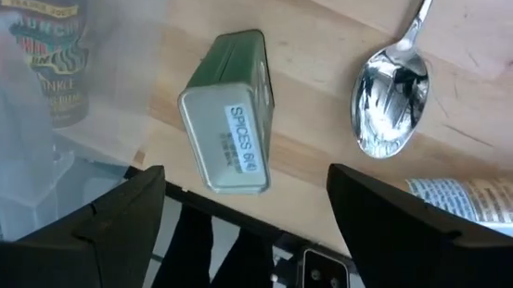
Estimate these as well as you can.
(1) Checking alignment with the spoon near [392, 102]: does the arm go left or right?
1. right 2. left
Solution: 1
(2) Looking through the gripper camera, what's the vertical distance between the gripper's aim line and the green spice tin near [230, 126]? A rough figure will do.
Solution: up 1 centimeter
(3) camera view, up or down, to get the fingers pointed at the spoon near [392, 102]
1. up 2. down
Solution: 1
